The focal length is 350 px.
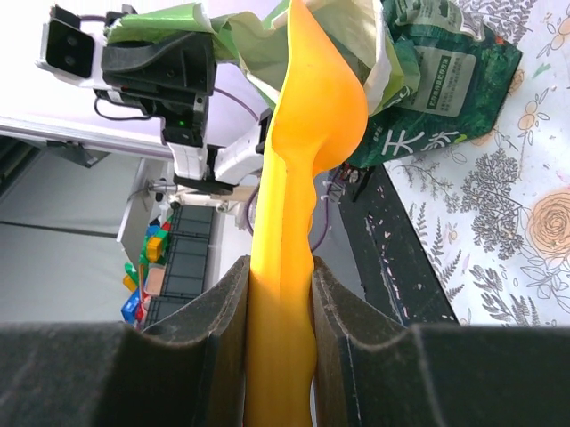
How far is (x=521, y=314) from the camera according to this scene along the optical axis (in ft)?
0.739

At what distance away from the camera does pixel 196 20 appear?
0.671ft

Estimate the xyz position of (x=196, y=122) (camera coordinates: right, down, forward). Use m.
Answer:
(-0.119, -0.127, 0.465)

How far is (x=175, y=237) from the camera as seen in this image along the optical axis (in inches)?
113.80

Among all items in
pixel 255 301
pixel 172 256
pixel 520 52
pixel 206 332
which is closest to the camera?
pixel 206 332

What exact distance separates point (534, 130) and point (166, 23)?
252 mm

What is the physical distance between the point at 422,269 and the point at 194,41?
0.286m

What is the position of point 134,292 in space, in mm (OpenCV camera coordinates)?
(-1136, 565, 2629)

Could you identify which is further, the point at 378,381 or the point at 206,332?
the point at 206,332

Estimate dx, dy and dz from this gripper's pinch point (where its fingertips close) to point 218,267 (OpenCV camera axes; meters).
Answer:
(-0.526, 0.376, 2.621)

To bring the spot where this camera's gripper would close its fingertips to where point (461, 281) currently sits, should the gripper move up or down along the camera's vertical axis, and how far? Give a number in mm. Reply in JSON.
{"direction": "down", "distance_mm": 33}

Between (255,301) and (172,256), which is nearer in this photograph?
(255,301)

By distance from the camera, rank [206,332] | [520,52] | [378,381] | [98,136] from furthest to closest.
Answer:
[98,136] → [520,52] → [206,332] → [378,381]

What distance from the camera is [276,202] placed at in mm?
133

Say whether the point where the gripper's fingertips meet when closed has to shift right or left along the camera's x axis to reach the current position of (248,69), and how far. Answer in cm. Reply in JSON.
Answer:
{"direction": "left", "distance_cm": 2.1}

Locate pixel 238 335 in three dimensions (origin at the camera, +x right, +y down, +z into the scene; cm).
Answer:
(-1.2, 3.0, 8.9)

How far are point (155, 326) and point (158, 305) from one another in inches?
101.28

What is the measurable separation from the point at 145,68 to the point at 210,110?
21.07 inches

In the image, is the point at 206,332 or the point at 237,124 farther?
the point at 237,124

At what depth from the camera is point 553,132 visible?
0.726 ft

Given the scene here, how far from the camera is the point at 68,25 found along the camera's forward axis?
0.314 m

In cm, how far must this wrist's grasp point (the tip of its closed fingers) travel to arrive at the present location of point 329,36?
13.4

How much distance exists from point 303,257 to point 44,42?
0.331 metres

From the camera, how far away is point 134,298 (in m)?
2.583

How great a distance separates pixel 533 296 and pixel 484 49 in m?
0.175

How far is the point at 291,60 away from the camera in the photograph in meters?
0.155

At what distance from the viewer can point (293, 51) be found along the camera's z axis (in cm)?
15.8
